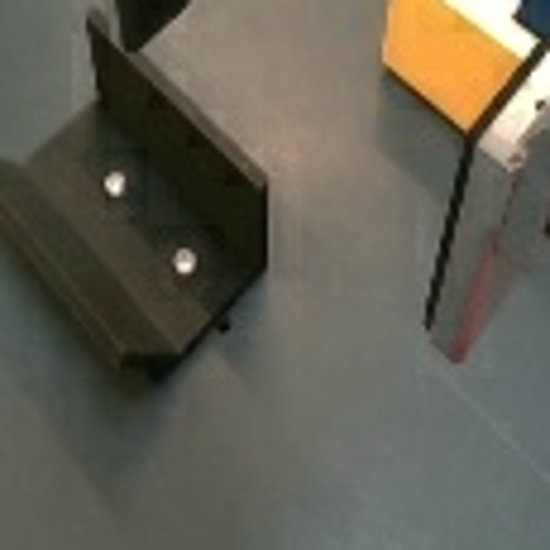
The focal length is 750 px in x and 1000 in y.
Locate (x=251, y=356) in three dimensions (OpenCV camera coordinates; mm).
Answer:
(-11, 28, 338)

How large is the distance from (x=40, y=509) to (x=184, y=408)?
0.07 meters

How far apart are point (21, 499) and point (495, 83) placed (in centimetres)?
26.3

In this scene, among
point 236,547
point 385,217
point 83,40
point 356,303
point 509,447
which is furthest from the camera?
point 83,40

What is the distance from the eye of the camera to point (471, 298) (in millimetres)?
130

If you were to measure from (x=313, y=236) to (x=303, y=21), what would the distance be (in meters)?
0.12

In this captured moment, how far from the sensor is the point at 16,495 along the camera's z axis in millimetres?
304

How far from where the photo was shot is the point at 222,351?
33.9 centimetres

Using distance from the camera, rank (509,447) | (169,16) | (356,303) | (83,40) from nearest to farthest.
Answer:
(169,16) < (509,447) < (356,303) < (83,40)

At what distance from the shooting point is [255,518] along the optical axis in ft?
1.00

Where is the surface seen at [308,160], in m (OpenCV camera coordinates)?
(0.017, -0.044, 0.390)

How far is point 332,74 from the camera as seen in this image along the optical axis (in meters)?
0.42

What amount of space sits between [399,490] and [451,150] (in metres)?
0.15

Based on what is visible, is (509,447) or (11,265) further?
(11,265)

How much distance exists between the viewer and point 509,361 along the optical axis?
0.34 m

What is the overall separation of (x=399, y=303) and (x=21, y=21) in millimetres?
251

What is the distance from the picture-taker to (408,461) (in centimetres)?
31.8

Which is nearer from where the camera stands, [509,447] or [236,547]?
[236,547]

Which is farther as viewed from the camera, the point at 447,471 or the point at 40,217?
the point at 40,217

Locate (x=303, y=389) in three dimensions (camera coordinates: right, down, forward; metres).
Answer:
(0.013, 0.038, 0.331)

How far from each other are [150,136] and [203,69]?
6.5cm

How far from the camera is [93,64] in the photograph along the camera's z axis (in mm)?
382

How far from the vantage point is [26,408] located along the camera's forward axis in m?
0.32
